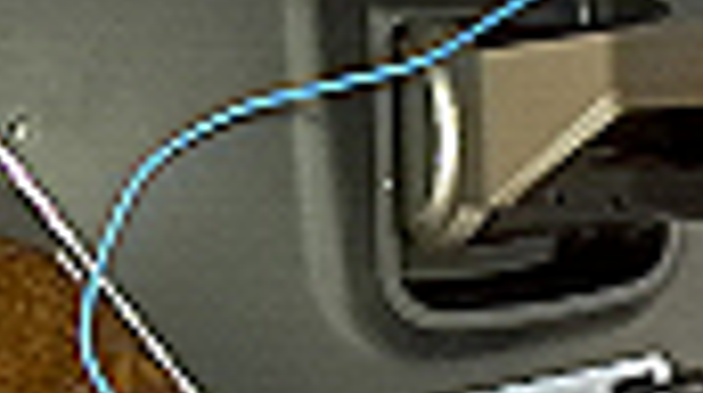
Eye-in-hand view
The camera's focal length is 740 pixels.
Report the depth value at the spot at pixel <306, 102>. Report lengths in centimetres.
Roughly 39.8cm.
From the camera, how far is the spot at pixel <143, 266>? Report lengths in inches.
15.1in or so.
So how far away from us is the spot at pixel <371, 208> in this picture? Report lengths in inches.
15.7in.
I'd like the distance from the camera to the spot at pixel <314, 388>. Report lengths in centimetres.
I'd say 40.8cm.
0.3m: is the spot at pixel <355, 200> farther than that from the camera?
Yes.
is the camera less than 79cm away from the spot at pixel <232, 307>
Yes.
